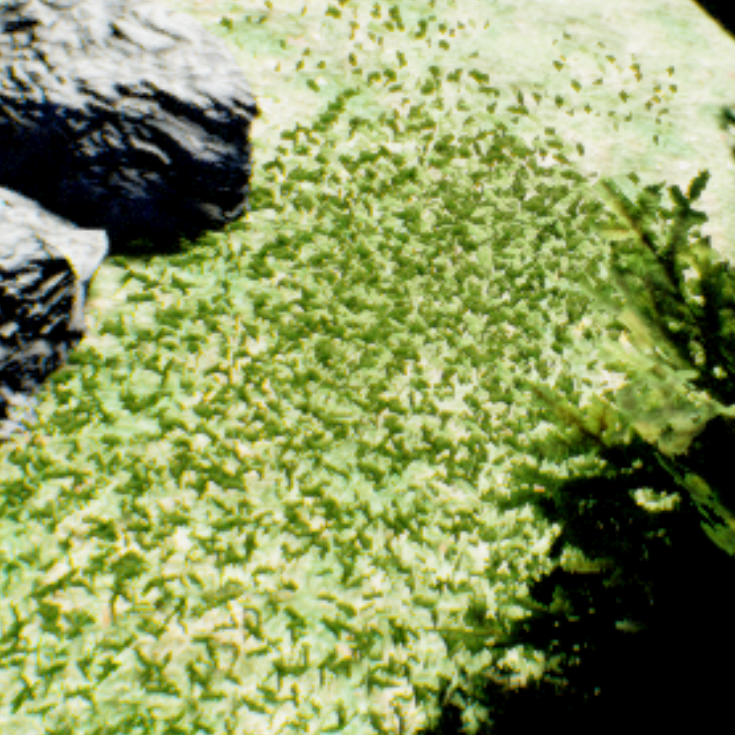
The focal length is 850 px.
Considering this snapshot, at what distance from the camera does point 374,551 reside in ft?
14.4

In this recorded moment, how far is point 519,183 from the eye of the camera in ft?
20.0

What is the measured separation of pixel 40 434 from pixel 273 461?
106 centimetres

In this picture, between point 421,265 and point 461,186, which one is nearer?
point 421,265

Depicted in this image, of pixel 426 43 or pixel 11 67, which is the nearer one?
pixel 11 67

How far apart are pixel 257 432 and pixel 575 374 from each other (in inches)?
77.6

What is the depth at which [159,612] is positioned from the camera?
417 cm

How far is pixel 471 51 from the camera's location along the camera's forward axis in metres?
6.87

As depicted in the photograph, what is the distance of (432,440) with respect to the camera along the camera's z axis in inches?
190

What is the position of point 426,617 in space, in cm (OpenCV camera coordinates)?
(32, 118, 435)

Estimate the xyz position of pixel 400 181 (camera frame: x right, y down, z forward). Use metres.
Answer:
(0.24, -1.29, 5.77)

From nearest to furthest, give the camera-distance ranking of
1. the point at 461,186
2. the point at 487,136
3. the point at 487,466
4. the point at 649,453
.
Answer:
the point at 649,453, the point at 487,466, the point at 461,186, the point at 487,136

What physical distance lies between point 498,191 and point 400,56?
4.99 ft

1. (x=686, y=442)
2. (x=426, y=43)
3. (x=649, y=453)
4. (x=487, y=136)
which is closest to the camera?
(x=649, y=453)

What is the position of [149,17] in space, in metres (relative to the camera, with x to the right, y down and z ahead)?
(-1.33, -2.19, 5.33)

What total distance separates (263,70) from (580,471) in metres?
3.65

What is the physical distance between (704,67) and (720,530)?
21.1 ft

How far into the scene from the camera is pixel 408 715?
13.5 feet

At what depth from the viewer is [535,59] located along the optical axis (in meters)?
7.03

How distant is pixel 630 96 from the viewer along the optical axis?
23.1 feet

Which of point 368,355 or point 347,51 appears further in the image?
point 347,51

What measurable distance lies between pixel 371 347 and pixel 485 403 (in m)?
0.73

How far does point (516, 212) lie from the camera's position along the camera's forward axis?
5.87 metres
